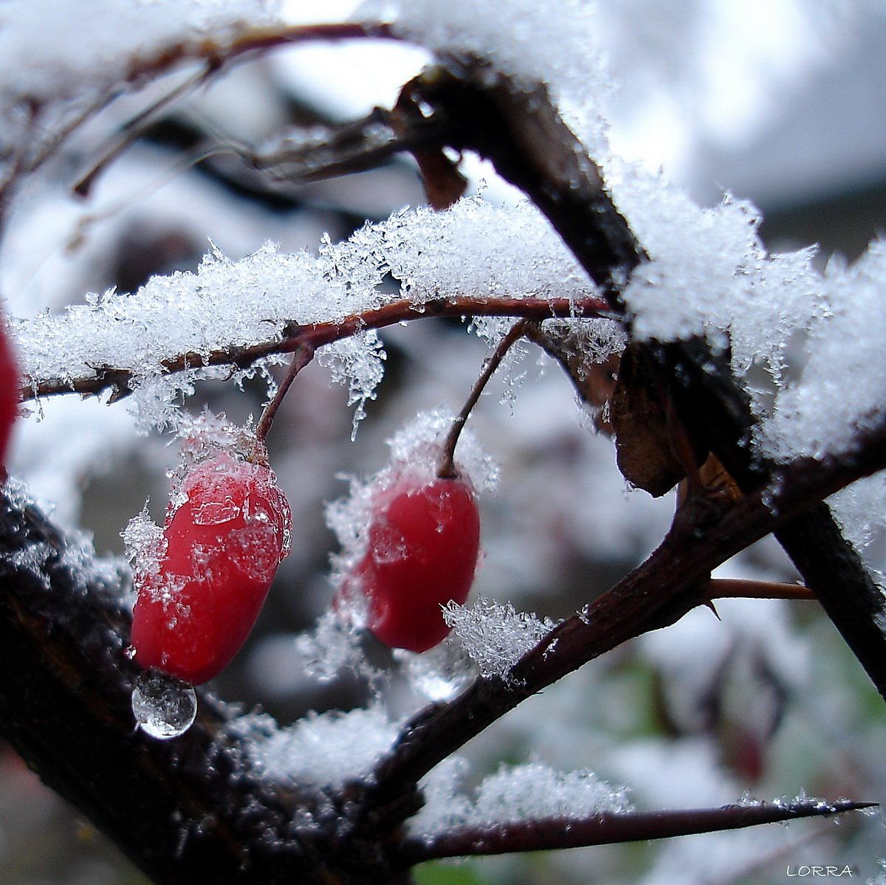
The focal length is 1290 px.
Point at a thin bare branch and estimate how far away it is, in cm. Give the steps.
Position in the image: (322, 336)
Opposite edges: (21, 393), (601, 300)
Size in pixels = sqrt((601 - 21)^2 + (393 - 300)^2) = 587 px
Physical size: about 2.5 cm
Distance from the camera = focal length * physical size / size in pixels = 1290 * 2.5 / 587 = 5.5 cm
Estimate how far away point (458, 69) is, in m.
0.044
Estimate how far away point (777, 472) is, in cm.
4.8
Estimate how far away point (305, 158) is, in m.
0.044
